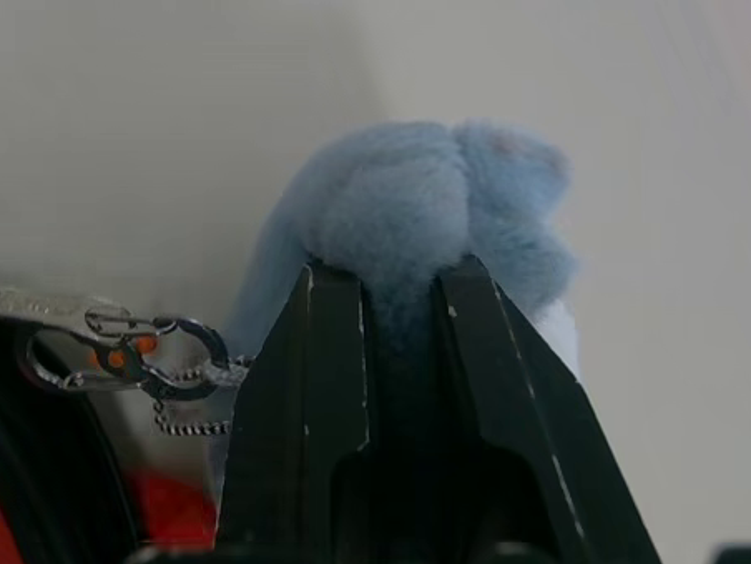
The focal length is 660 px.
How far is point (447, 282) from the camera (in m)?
0.077
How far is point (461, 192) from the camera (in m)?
0.089
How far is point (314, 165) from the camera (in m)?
0.101
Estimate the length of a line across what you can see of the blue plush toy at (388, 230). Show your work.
True span ≈ 4.7 cm
Edges: (257, 247), (551, 210)
Span in pixels = √((551 - 257)² + (247 - 210)²) = 296 px
